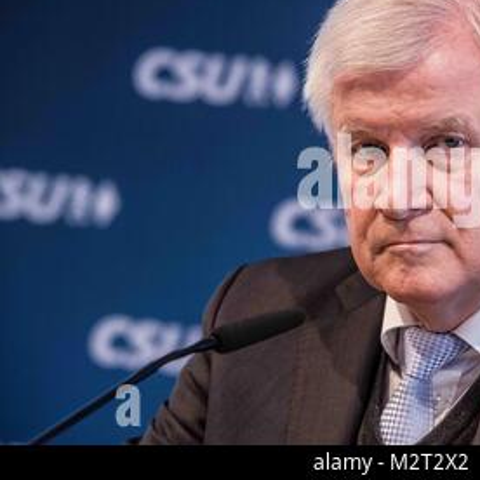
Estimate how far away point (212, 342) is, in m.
3.783
